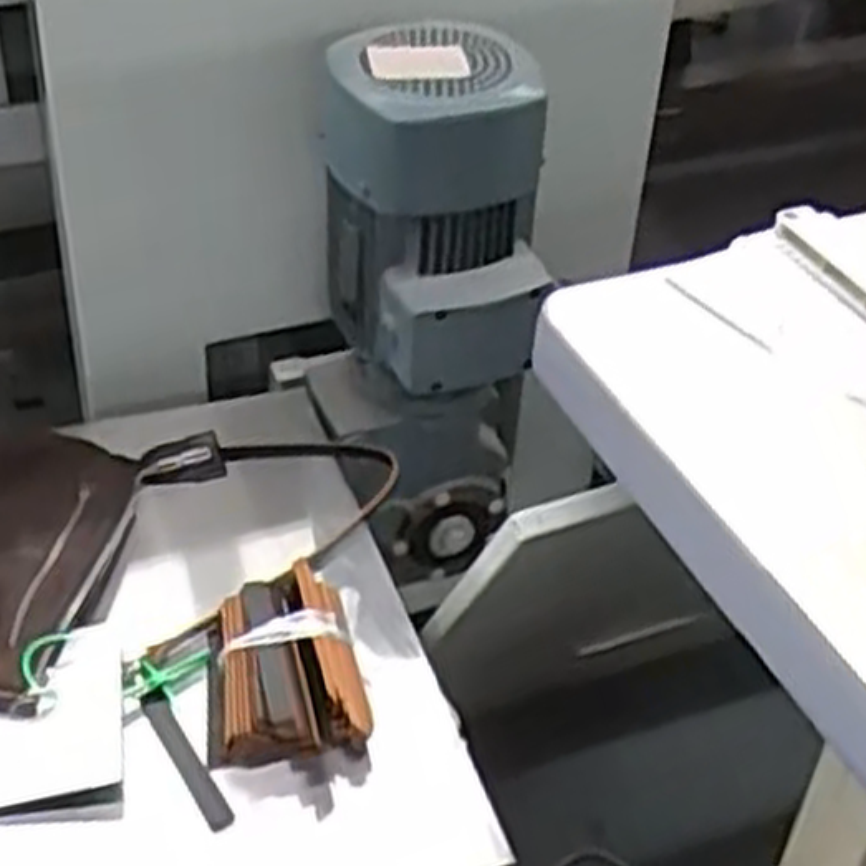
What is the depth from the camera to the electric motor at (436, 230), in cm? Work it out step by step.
Edges: (427, 19), (436, 397)
Real span across the view ≈ 27.7 cm
Span in the image = √((436 − 427)² + (397 − 19)²) = 378 px
Focal length ≈ 1310 px
Distance from the camera = focal length × real span / span in the image = 1310 × 27.7 / 378 = 96.0 cm
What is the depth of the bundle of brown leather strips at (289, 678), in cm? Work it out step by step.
Edges: (299, 561), (297, 761)
Real span across the view ≈ 12.4 cm
Span in the image = √((299 − 297)² + (761 − 561)²) = 200 px
Distance from the camera = focal length × real span / span in the image = 1310 × 12.4 / 200 = 81.2 cm
